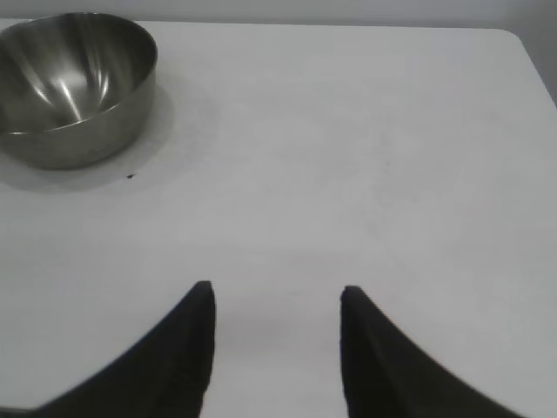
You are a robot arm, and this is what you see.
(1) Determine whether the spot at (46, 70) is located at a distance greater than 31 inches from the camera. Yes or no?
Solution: No.
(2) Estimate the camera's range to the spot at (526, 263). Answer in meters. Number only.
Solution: 0.384
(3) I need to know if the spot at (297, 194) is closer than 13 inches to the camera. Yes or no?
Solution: No.
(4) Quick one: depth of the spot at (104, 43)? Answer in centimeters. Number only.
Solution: 53.6
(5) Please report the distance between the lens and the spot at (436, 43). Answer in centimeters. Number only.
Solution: 61.7
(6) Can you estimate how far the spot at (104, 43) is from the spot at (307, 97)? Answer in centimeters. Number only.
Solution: 25.0
